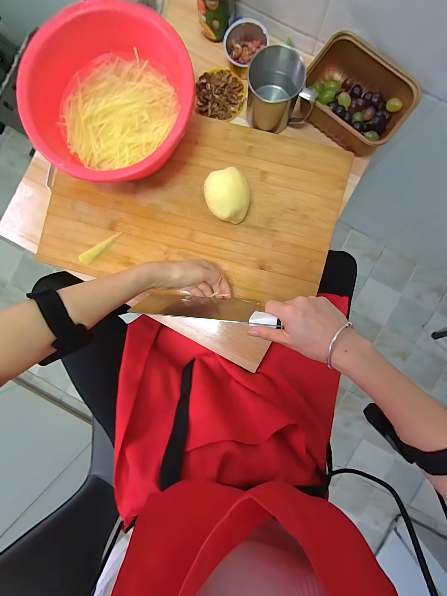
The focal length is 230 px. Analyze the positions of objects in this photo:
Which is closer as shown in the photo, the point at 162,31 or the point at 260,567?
the point at 260,567

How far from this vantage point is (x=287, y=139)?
443 millimetres

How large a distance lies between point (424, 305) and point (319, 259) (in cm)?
77.6

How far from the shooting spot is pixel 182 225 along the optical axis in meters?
0.44

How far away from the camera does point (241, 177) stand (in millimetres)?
371

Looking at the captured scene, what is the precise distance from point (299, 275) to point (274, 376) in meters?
0.19

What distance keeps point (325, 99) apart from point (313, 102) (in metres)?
0.07

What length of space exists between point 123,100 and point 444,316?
3.925ft

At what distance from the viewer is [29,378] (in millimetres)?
995

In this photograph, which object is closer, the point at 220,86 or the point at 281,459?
the point at 281,459

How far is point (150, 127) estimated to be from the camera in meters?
0.41

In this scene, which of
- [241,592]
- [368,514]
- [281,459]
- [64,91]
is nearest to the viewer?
[241,592]

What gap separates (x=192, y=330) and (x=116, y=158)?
337 millimetres

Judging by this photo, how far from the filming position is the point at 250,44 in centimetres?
43.9

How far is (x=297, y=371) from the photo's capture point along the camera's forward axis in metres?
0.44

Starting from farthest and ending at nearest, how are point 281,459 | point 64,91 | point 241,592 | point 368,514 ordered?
point 368,514, point 64,91, point 281,459, point 241,592

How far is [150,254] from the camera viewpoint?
437mm

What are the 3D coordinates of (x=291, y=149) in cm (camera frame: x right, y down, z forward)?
(12.8, -28.1, 43.9)

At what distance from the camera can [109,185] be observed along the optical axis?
44.1cm

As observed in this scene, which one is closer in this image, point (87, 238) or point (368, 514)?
point (87, 238)

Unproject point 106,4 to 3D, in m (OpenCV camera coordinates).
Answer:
(-0.182, -0.455, 0.361)

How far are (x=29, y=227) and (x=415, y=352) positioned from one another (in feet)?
4.28

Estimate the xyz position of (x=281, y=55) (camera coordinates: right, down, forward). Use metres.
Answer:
(0.089, -0.374, 0.358)
